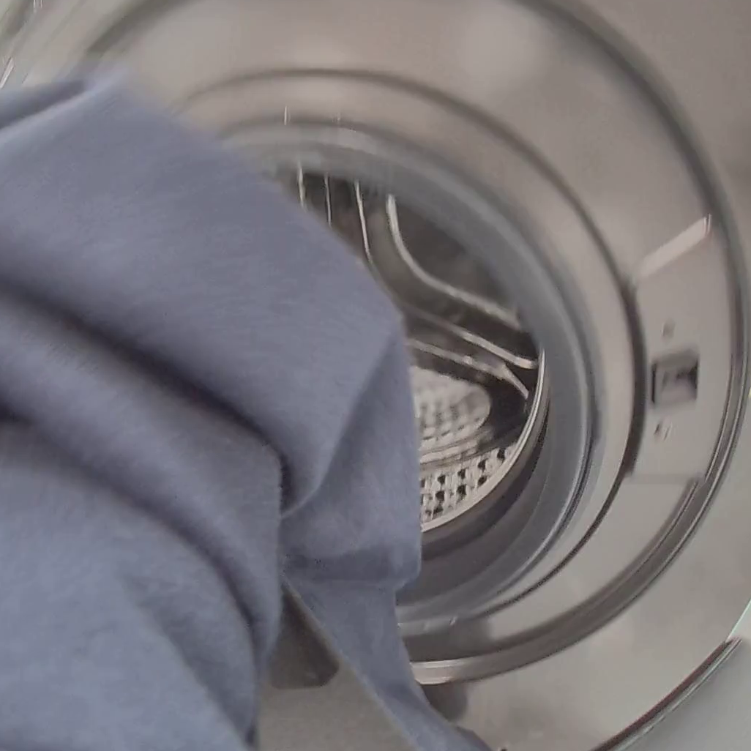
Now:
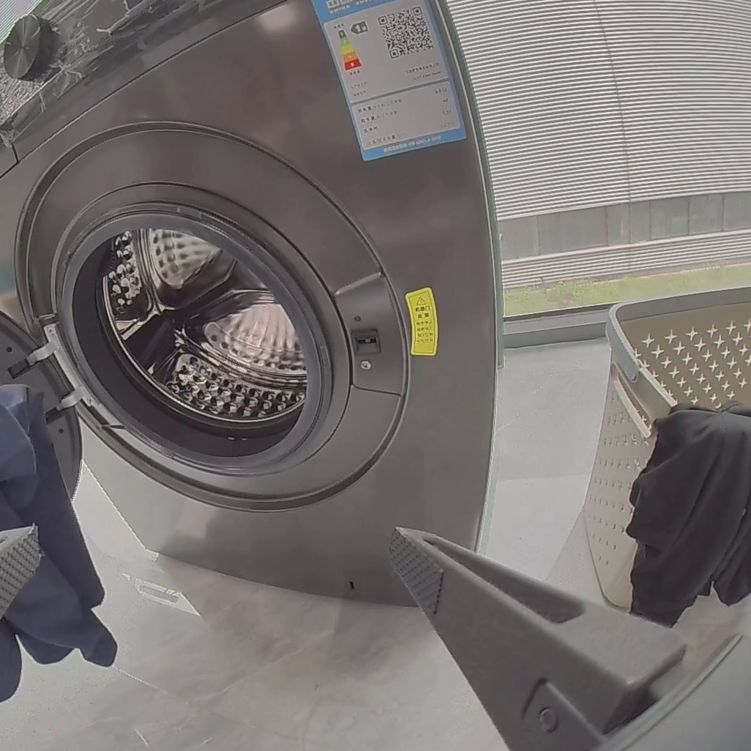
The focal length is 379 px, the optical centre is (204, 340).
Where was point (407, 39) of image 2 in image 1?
moved
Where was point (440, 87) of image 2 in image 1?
moved
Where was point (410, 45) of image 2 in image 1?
moved
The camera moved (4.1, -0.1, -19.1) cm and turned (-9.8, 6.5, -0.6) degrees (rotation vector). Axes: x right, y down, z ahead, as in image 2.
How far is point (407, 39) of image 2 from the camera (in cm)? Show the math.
Match in image 1: it moved, so can't triangulate
Depth by eye ~ 17.4 cm
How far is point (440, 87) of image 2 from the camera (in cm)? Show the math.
Match in image 1: it moved, so can't triangulate
Depth by eye ~ 18.0 cm
